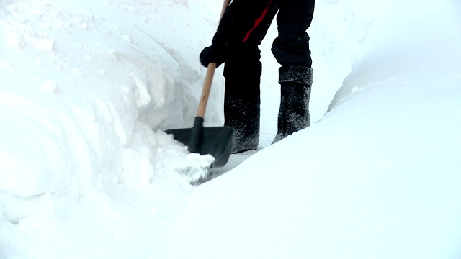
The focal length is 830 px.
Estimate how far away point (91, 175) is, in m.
2.691
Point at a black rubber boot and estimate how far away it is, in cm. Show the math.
Location: (243, 103)
Edge pixels: (240, 62), (244, 150)
Size in pixels = √((244 − 240)² + (150 − 62)²) = 88 px
True size ≈ 39.4 cm
Distance from the camera = focal length × true size / size in pixels = 830 × 39.4 / 88 = 371.6 cm
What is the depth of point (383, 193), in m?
2.197
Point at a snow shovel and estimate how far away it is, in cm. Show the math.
Location: (207, 134)
Edge pixels: (208, 65), (212, 167)
Size in pixels = √((212 − 208)² + (167 − 65)²) = 102 px
True size ≈ 40.2 cm
Distance from the camera = focal length × true size / size in pixels = 830 × 40.2 / 102 = 327.1 cm
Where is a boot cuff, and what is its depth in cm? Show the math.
Location: (296, 75)
Edge pixels: (279, 73), (312, 75)
Size in pixels = √((312 − 279)² + (75 − 73)²) = 33 px
True size ≈ 14.3 cm
Distance from the camera = focal length × true size / size in pixels = 830 × 14.3 / 33 = 359.7 cm
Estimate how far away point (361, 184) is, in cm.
226.7
